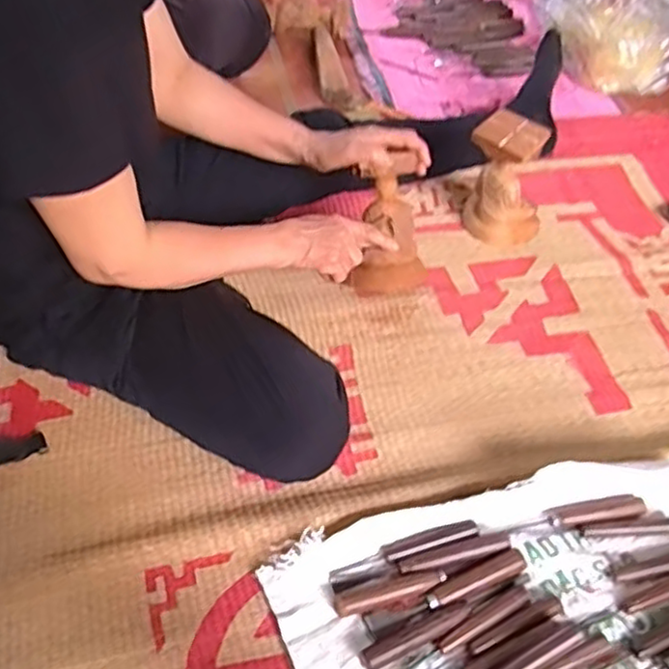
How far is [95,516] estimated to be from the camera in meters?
0.714

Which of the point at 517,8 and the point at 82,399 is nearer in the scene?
the point at 82,399

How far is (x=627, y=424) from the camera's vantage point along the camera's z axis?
83.9cm

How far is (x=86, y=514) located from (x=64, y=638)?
0.134 metres

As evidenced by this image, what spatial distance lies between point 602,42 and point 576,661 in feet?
3.669

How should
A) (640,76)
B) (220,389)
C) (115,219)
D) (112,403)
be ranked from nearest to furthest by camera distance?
(115,219) < (220,389) < (112,403) < (640,76)

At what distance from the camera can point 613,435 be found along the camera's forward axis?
82.6 centimetres

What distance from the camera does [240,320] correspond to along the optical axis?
745mm

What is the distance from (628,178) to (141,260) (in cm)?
86.0

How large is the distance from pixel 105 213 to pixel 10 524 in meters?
0.356

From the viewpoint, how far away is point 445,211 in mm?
1105

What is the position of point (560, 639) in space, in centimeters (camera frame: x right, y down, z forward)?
(20.9, 28.3, 62.0)

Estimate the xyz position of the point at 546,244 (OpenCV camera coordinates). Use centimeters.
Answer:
(32.0, -13.4, 106.1)

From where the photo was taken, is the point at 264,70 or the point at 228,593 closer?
the point at 228,593

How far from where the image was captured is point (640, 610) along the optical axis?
0.672m

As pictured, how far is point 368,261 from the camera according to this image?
0.908 metres

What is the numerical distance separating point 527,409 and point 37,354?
0.597 meters

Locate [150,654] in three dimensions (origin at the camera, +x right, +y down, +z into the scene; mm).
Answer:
(-178, 309, 623)

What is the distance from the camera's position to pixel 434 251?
1.035m

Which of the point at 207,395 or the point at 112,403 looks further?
the point at 112,403

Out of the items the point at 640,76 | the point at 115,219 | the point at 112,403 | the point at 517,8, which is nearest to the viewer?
the point at 115,219

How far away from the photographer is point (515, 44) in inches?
57.87

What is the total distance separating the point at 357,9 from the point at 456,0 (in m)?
0.228
